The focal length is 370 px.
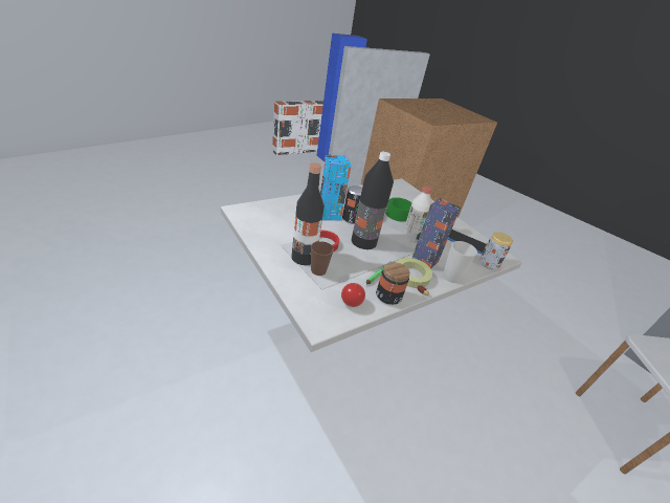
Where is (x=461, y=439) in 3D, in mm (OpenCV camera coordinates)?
(570, 849, 1649)

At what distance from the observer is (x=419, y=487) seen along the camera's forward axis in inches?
57.54

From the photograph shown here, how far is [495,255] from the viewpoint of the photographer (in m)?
1.175

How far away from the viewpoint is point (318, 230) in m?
1.025

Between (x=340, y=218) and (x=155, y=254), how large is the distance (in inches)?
61.34

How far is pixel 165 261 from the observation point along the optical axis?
2.291 meters

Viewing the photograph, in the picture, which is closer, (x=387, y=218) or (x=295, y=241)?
(x=295, y=241)

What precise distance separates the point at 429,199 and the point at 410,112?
126.5cm

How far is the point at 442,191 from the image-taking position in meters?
2.532

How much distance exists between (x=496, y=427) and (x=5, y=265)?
9.032 ft

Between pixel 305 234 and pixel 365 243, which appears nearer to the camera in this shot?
pixel 305 234

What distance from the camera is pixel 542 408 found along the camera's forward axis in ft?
6.062

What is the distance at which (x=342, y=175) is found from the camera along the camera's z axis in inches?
47.39

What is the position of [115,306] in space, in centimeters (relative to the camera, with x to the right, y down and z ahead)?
(-117.3, 29.4, 195.2)

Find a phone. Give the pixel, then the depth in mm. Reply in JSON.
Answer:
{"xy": [467, 238], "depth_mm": 1334}

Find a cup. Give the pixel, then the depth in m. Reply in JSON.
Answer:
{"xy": [459, 261], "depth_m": 1.068}

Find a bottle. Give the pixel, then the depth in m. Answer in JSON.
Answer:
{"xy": [418, 213], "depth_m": 1.241}

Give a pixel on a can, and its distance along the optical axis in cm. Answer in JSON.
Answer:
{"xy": [352, 203], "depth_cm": 125.8}

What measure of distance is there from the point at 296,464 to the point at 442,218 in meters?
1.130

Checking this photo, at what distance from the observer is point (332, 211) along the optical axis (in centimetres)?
128.1
